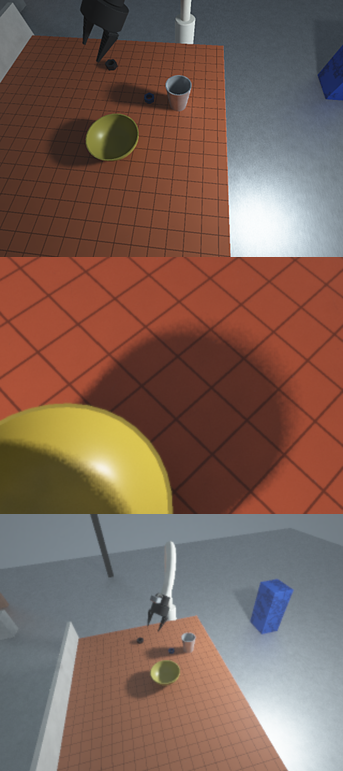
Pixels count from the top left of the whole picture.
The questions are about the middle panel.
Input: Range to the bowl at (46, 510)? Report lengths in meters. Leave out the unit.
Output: 0.390
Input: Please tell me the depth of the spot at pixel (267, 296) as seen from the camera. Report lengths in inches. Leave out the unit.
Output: 19.0
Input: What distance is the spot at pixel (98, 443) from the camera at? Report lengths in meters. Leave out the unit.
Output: 0.390
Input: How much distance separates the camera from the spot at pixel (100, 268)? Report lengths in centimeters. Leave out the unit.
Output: 49.3
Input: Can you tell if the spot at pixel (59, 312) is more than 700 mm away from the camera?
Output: nope
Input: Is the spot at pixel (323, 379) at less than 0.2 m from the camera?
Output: nope
